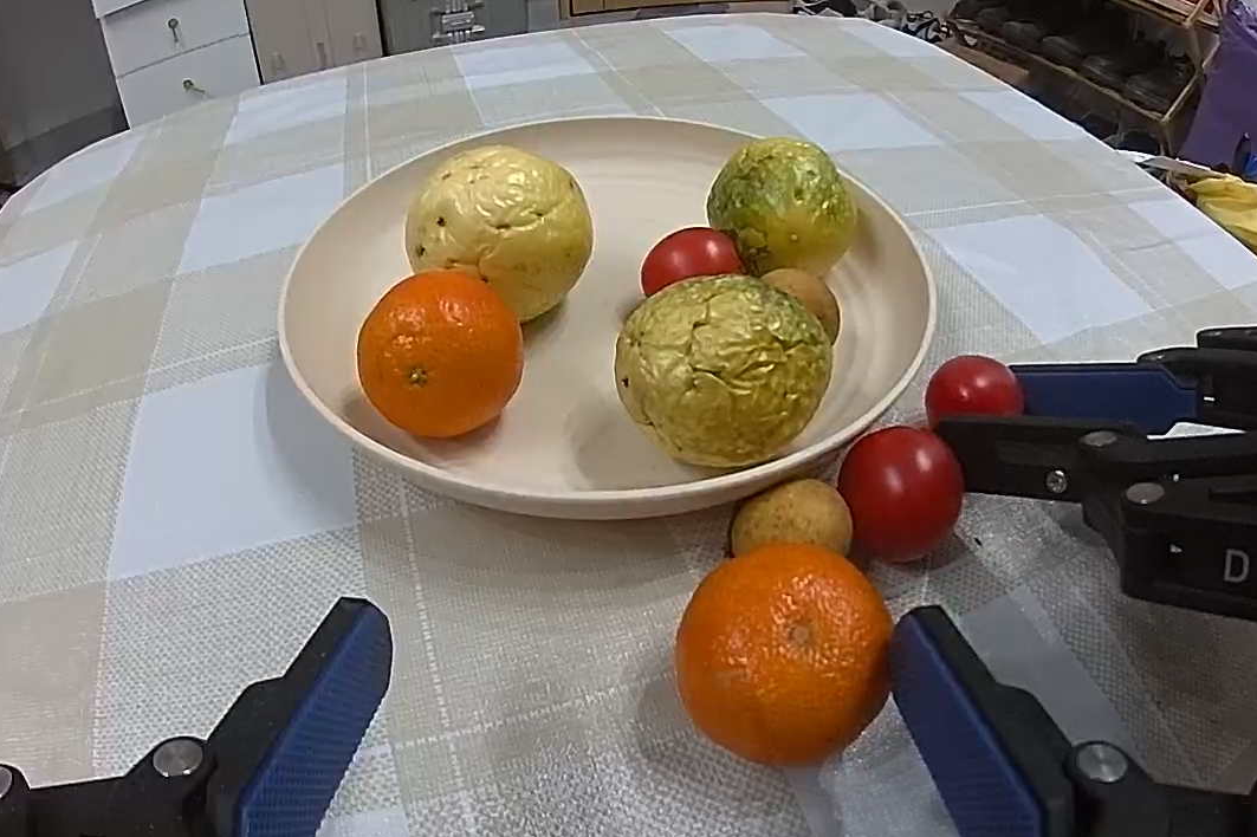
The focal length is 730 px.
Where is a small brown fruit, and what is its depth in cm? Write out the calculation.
Pixel: (792, 518)
Edges: (733, 518), (851, 516)
Apparent size = sqrt((851 - 733)**2 + (518 - 516)**2) = 118 px
True size ~ 2.5 cm
Distance from the camera = focal length * true size / apparent size = 730 * 2.5 / 118 = 15.5 cm
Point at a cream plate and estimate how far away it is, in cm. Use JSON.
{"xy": [905, 368], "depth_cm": 17.3}
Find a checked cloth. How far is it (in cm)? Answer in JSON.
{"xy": [101, 498], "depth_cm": 16.6}
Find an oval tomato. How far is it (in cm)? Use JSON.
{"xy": [972, 388], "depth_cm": 16.4}
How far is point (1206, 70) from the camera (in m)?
0.950
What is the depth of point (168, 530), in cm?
16.1
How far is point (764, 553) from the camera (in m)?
0.126
